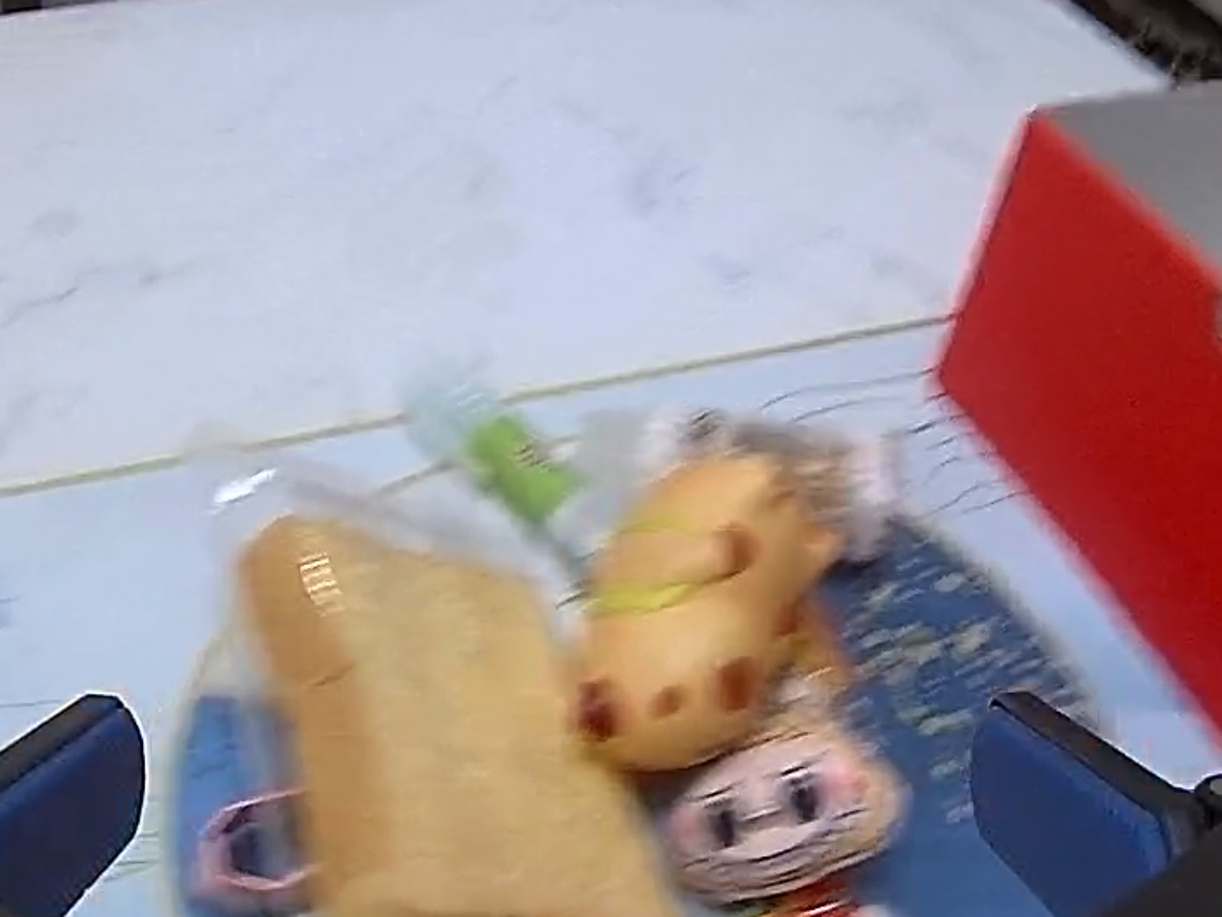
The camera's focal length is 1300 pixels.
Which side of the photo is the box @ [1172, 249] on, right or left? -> right
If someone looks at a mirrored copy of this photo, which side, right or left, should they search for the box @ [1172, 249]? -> left
